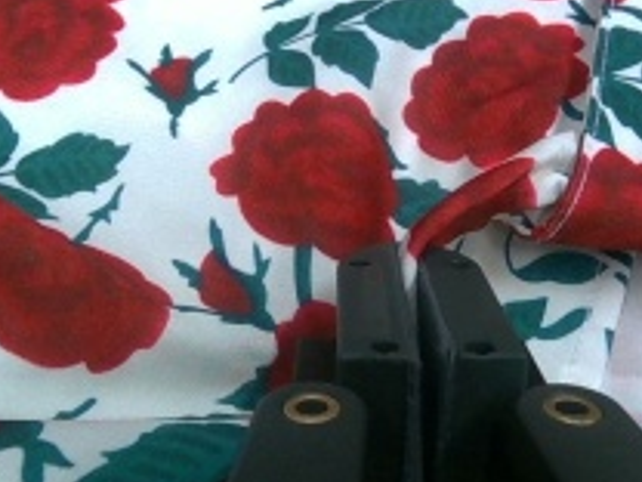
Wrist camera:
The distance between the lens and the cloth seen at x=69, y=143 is 4.9 inches.
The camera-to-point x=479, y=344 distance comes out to 3.0 inches.
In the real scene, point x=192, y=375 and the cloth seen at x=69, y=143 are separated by 2.0 inches, point to point.
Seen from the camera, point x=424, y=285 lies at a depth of 3.7 inches.
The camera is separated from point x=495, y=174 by 4.4 inches.
